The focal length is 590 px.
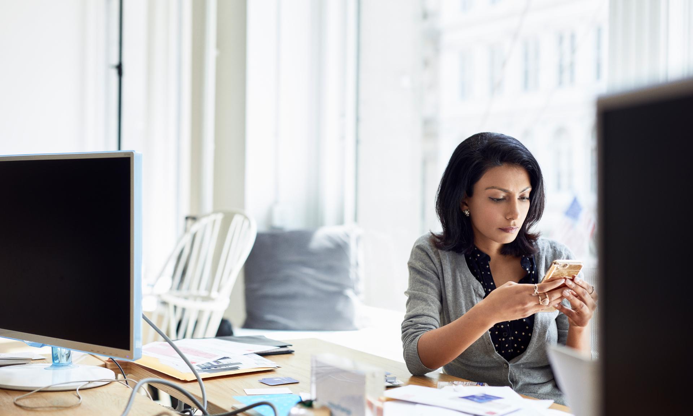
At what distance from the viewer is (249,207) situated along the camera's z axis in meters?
3.17

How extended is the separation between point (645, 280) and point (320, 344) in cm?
114

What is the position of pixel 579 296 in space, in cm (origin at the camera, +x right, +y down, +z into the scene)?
(47, 18, 120)

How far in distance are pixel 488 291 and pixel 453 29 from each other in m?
1.50

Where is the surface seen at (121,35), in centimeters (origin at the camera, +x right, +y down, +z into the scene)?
(-135, -104, 358)

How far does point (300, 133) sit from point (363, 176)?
1.66 ft

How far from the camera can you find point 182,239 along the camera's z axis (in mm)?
2926

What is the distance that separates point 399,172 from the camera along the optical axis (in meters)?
2.74

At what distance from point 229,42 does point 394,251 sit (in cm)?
155

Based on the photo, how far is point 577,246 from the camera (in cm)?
221

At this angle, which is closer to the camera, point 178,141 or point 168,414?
point 168,414

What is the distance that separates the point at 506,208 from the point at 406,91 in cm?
143

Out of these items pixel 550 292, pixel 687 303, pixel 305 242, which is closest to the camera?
pixel 687 303

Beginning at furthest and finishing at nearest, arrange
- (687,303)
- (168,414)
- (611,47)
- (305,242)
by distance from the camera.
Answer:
(305,242)
(611,47)
(168,414)
(687,303)

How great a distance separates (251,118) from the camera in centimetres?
318

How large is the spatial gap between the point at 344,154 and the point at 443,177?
1584 mm

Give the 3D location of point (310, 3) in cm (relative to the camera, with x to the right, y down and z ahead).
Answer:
(-20, -111, 323)

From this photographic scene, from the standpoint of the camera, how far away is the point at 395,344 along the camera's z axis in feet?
7.73

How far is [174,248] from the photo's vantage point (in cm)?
304

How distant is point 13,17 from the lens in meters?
3.14

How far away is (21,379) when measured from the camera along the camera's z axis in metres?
1.06

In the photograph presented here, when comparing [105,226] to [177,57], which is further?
[177,57]

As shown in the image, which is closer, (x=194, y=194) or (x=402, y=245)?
(x=402, y=245)
